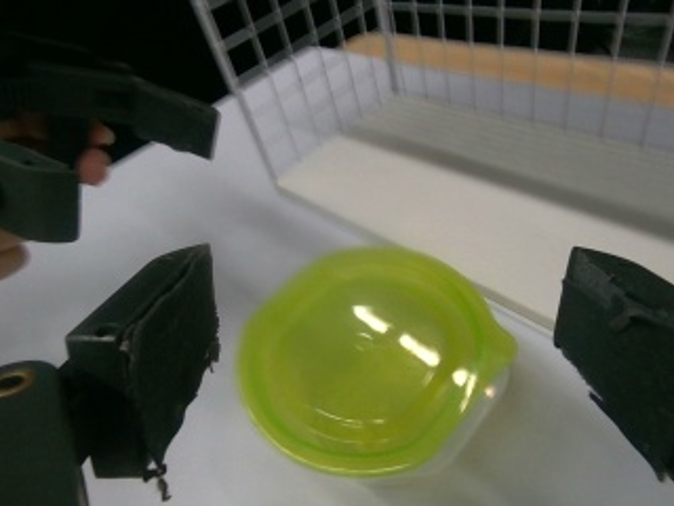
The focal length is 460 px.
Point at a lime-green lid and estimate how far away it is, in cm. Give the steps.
Pixel: (375, 346)
Edges: (287, 455), (442, 263)
Apparent size = √((442 - 287)² + (455 - 263)²) = 247 px
Physical size ≈ 10.1 cm
Depth = focal length × physical size / apparent size = 460 × 10.1 / 247 = 18.8 cm
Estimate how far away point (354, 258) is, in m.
0.221
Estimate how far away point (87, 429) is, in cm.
6.8
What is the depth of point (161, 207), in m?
0.409
